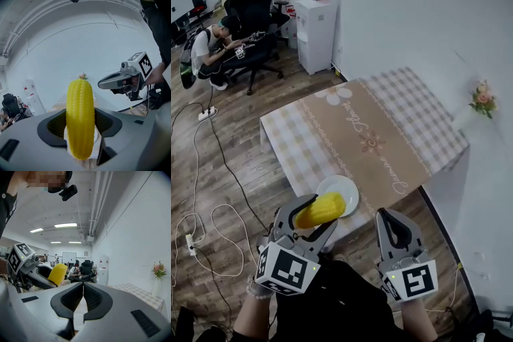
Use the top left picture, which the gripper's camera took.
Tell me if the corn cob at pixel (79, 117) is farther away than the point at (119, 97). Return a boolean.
False
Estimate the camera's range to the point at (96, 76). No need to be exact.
0.91 m.
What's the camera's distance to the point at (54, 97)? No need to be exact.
1.06 m.
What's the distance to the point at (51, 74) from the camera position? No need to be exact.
0.93 m.
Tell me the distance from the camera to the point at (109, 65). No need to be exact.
0.84 m.
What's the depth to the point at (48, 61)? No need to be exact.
0.86 m.
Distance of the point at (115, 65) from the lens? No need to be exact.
0.84 m.
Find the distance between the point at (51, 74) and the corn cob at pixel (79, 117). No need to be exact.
1.16 m.
